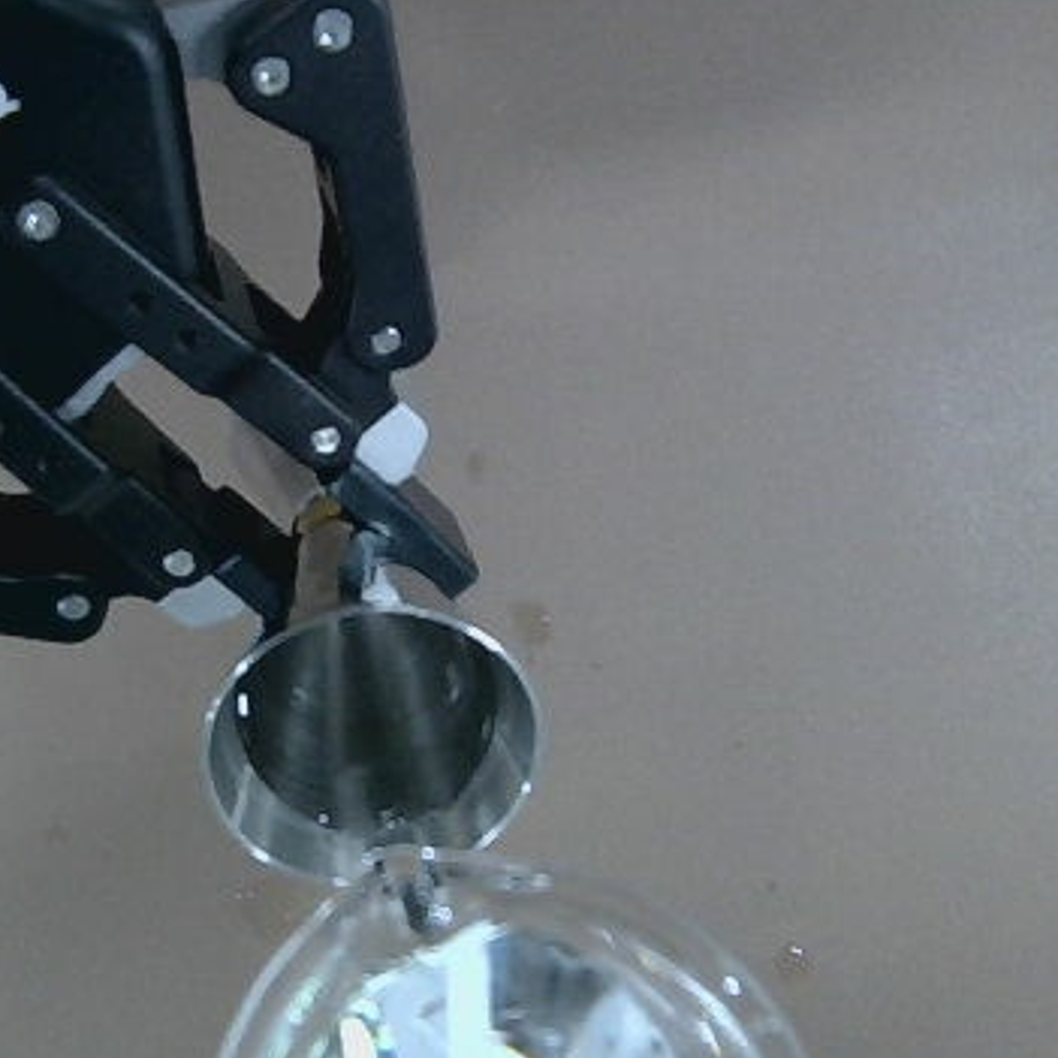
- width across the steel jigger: 47 mm
